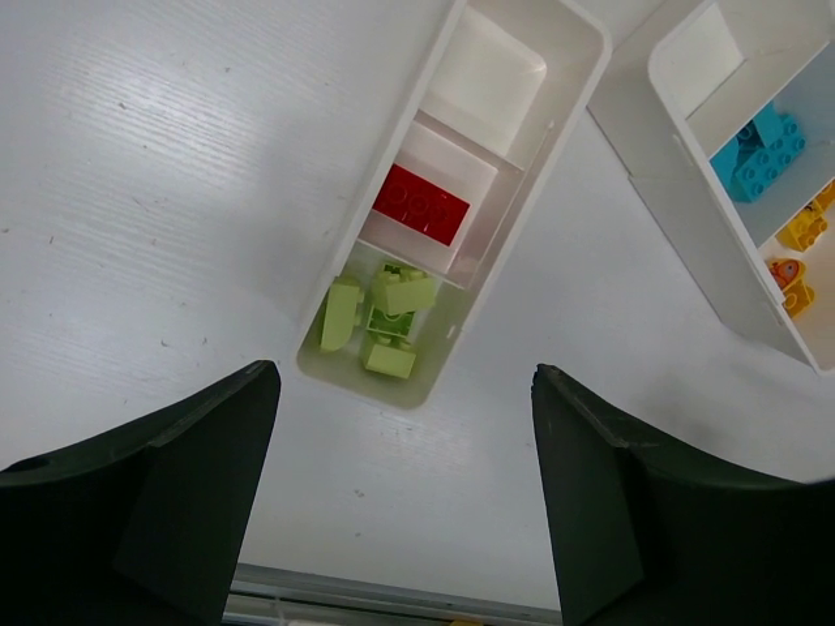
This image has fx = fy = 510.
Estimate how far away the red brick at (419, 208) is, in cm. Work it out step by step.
True size: about 3.2 cm
Opposite edges: (410, 228), (432, 184)
Size in the image = sqrt((432 - 410)^2 + (228 - 184)^2) = 49 px
Distance = focal length * true size / size in the image = 510 * 3.2 / 49 = 33.3 cm
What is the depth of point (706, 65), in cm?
38.1
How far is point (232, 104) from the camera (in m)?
0.313
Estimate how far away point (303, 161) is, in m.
0.333
